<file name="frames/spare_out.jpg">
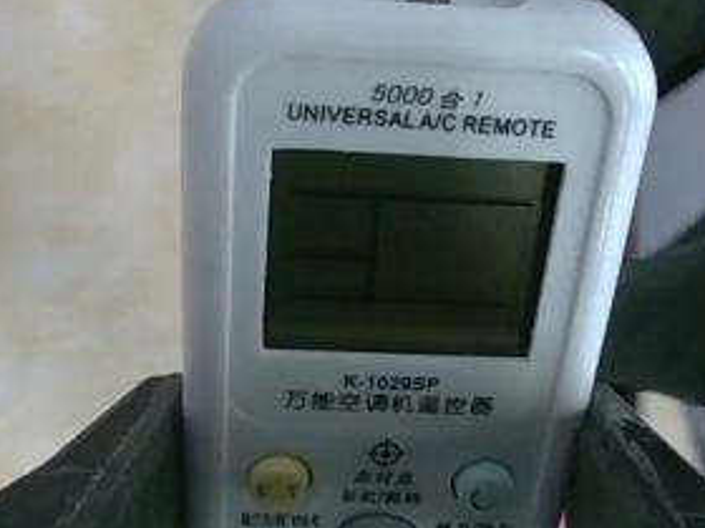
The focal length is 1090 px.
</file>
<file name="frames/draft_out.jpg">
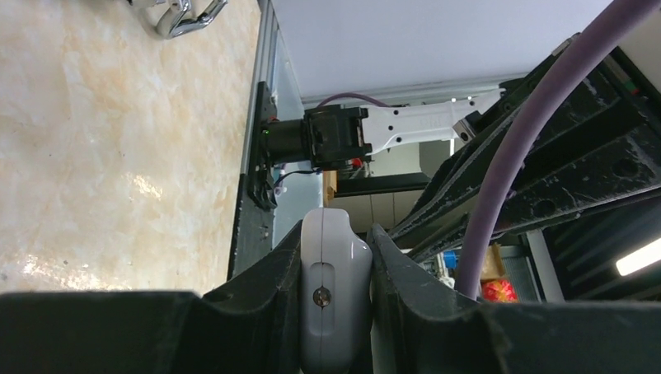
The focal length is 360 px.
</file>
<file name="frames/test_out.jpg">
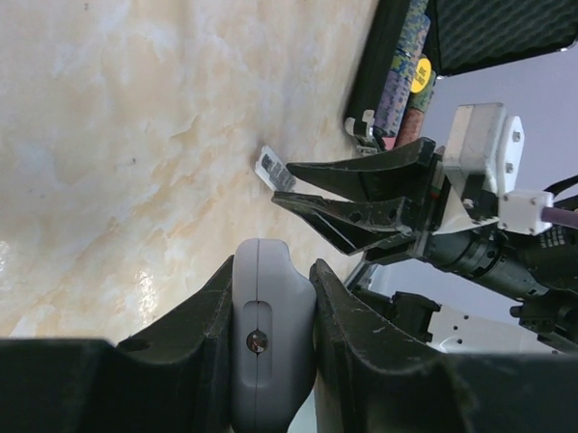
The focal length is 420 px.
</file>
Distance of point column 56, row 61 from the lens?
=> Approximately 6.4 in
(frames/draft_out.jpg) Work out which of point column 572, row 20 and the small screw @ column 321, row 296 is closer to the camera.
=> The small screw @ column 321, row 296
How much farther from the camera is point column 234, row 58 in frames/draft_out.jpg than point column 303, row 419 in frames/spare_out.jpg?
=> 12.7 in
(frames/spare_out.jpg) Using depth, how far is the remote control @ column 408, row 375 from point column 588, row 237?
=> Approximately 1.0 in
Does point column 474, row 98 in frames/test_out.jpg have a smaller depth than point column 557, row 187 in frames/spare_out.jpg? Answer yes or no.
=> No
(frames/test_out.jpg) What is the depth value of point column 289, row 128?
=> Approximately 14.2 in
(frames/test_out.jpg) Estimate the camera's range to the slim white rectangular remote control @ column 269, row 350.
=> Approximately 3.8 in
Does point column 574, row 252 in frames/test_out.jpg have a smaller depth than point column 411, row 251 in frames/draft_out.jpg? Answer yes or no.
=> No
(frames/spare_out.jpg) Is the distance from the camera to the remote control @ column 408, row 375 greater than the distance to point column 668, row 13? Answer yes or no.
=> No
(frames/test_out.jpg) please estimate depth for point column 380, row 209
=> Approximately 10.9 in
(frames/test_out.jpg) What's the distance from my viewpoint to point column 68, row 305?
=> Approximately 7.8 in
